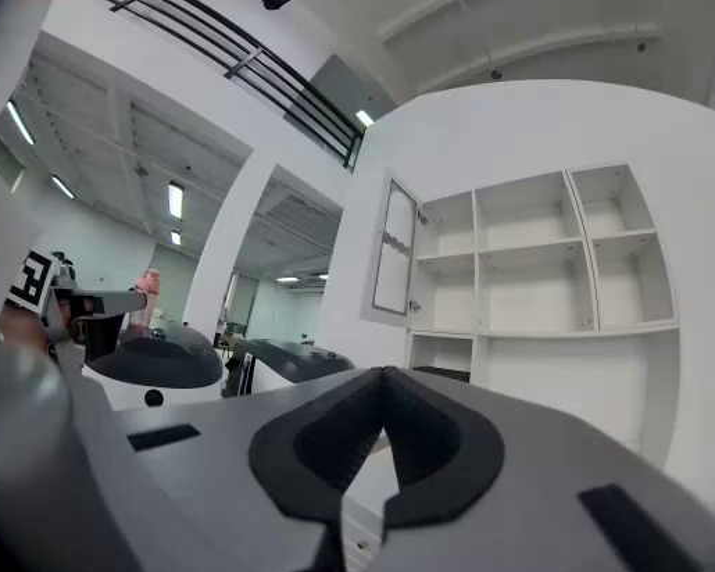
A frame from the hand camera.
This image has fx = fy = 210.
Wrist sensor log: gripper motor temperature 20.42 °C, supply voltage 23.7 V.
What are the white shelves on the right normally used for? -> They are normally used for storing or displaying things.
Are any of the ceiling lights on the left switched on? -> Yes, several of the ceiling lights on the left are lit.
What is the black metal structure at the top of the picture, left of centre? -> It is a railing along an upper level.
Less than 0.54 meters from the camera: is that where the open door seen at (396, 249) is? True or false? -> false
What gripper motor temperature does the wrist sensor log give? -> 20.42 °C
